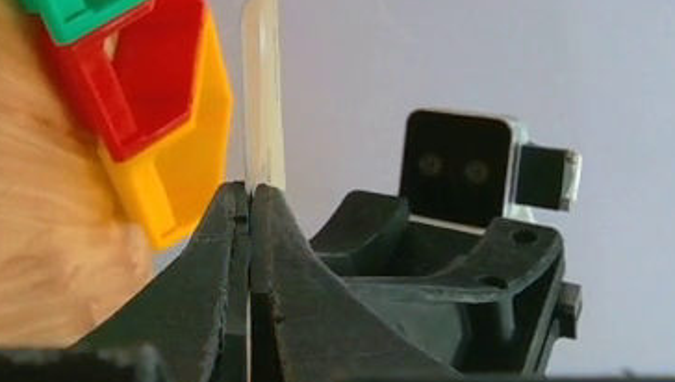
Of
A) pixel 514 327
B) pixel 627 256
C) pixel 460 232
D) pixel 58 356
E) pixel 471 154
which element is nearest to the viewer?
pixel 58 356

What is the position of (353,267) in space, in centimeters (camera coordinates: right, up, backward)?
(0.4, -2.2, -24.4)

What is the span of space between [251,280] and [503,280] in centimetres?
14.5

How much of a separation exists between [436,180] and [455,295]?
105 mm

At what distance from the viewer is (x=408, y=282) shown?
21.1 cm

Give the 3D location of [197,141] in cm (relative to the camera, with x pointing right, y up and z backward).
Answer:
(-12.6, 4.4, -71.0)

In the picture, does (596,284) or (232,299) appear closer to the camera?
(232,299)

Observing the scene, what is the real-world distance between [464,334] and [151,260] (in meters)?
0.558

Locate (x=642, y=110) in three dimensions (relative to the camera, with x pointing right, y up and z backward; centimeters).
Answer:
(28.4, 7.8, -77.9)

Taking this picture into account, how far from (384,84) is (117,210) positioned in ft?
0.972

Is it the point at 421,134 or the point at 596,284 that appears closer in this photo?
the point at 421,134

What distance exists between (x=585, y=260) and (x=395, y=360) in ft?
2.401

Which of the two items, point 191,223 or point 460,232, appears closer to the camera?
point 460,232

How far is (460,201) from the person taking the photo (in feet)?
1.008

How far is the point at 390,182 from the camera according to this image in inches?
31.26

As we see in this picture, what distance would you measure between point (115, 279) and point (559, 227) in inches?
16.08

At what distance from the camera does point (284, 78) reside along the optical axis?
2.665 ft

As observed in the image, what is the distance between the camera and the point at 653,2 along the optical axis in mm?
786

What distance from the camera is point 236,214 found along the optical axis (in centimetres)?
12.5

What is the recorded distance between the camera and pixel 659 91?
77.9 cm

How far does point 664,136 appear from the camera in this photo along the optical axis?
2.545ft

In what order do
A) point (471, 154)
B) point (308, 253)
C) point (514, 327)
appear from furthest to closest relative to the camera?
1. point (471, 154)
2. point (514, 327)
3. point (308, 253)

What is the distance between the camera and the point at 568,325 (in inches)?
10.37
